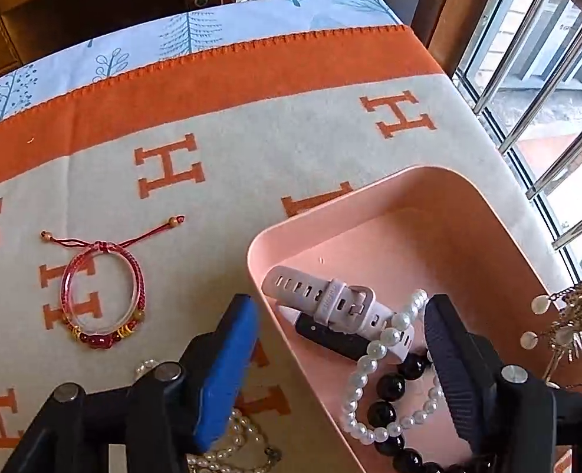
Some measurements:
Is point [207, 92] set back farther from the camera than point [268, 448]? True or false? True
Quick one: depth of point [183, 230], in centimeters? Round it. 22 cm
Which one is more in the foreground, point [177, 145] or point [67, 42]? Point [177, 145]
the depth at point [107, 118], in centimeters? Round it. 25 cm
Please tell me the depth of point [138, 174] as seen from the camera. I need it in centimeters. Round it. 23 cm
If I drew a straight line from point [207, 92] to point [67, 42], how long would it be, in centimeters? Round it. 92 cm
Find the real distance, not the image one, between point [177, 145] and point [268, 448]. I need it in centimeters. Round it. 20 cm
